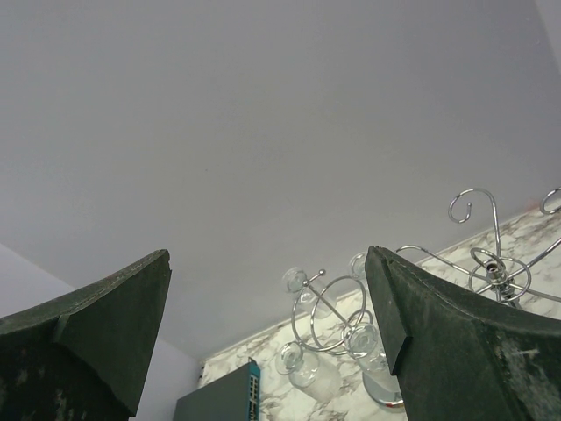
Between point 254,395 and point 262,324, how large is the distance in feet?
0.70

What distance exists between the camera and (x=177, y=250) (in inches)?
34.48

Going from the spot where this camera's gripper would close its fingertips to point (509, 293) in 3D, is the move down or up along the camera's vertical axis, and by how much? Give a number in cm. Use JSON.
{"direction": "down", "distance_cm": 6.0}

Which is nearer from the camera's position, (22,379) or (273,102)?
(22,379)

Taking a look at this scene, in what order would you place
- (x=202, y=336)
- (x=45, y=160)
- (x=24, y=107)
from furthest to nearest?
1. (x=202, y=336)
2. (x=45, y=160)
3. (x=24, y=107)

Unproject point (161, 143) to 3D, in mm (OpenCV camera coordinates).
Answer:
(-249, -143, 704)

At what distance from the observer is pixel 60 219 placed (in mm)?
833

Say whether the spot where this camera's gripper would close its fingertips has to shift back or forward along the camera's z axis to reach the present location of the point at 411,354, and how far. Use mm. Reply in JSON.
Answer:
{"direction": "back", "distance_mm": 47}

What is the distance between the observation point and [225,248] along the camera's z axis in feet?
2.84

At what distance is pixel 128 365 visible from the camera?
0.356ft

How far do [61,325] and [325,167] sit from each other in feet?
2.19

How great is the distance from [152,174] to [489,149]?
70.2 centimetres

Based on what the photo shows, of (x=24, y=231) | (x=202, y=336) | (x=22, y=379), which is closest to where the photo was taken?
(x=22, y=379)

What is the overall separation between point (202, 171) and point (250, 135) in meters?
0.14

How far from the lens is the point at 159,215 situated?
0.81 meters

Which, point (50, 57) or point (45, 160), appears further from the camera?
point (45, 160)

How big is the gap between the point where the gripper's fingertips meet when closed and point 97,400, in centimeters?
7.9

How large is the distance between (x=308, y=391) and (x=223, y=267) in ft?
1.35

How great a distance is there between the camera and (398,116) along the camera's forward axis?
0.65m

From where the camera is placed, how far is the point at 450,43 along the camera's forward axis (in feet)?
1.87

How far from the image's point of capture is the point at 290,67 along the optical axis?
60.8cm

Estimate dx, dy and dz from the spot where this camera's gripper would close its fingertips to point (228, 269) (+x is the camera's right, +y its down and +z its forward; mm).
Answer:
(-139, 130, 761)

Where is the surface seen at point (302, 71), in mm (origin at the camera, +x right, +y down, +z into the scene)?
(35, -252, 610)

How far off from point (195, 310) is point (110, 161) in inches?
19.58

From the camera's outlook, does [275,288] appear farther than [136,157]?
Yes

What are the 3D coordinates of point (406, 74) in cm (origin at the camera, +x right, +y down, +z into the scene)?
(21.8, -24.4, 60.4)

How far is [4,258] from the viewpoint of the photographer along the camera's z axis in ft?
2.82
